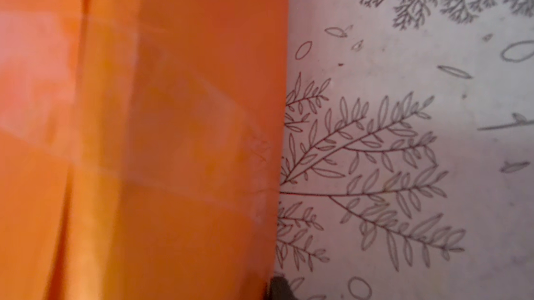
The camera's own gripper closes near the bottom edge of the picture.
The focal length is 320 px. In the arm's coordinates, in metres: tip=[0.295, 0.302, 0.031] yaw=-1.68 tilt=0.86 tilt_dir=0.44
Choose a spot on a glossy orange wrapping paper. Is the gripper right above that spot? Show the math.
Glossy orange wrapping paper: at (57, 203)
Spot straight below the gripper: (269, 283)
Offset right in the image ≈ -0.002 m
Offset up in the image ≈ 0.026 m
Image right, in the arm's axes = (cos(yaw), sin(yaw)) = (cos(-1.68), sin(-1.68)) = (-0.109, -0.994)
Image up, in the arm's axes = (-sin(yaw), cos(yaw)) = (0.994, -0.109)
Move = offset right × image right + offset up × image up = -0.002 × (-0.109, -0.994) + 0.026 × (0.994, -0.109) = (0.026, -0.001) m
Goal = tip + move = (0.295, 0.302) + (0.026, -0.001) = (0.321, 0.301) m
Distance to move = √(0.026² + (-0.001)²) = 0.026 m
Lined up (within 0.02 m)? 0.026 ≥ 0.02, so no
